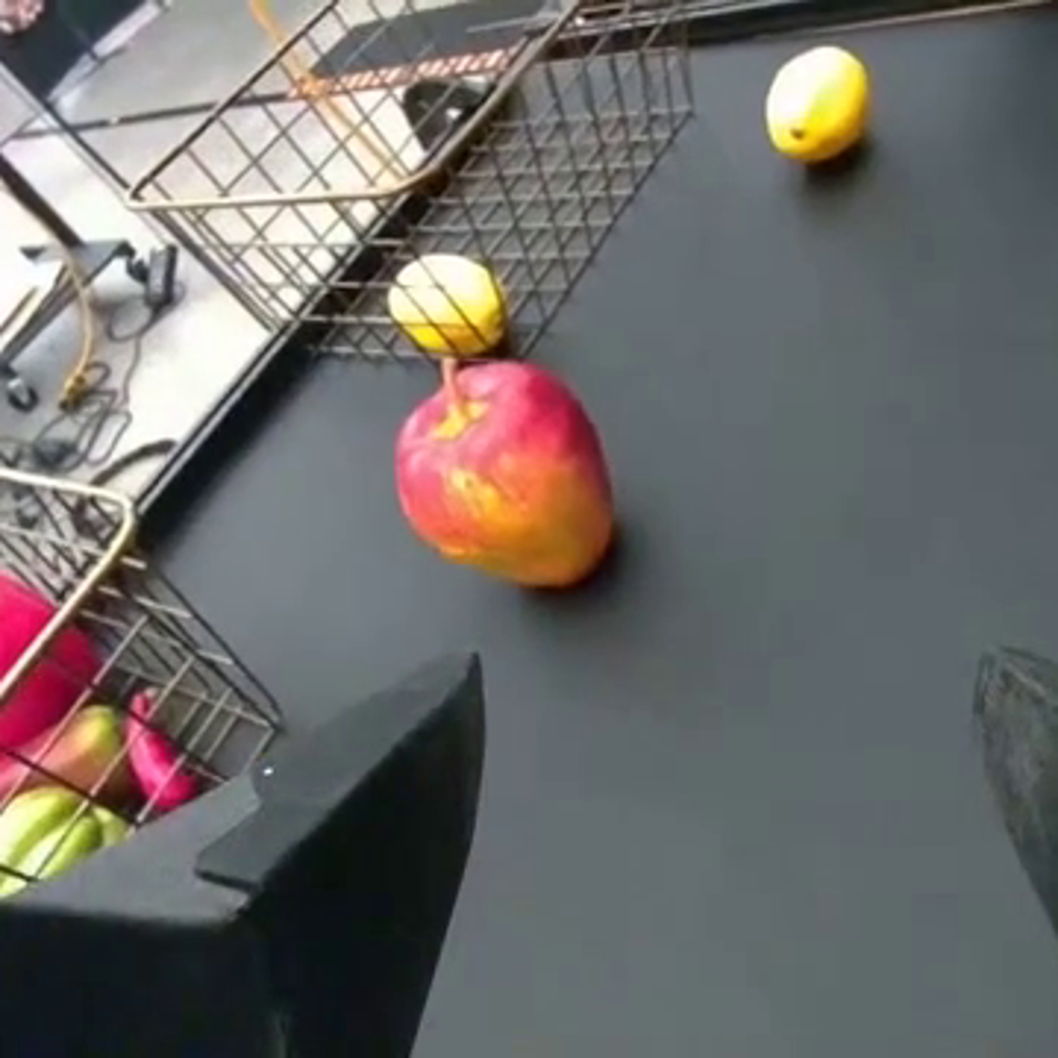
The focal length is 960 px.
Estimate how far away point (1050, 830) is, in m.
0.090
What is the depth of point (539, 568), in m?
0.362
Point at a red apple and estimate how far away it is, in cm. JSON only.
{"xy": [501, 471], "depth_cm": 33.1}
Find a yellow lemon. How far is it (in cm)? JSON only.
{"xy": [821, 83], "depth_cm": 48.1}
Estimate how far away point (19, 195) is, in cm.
311.1
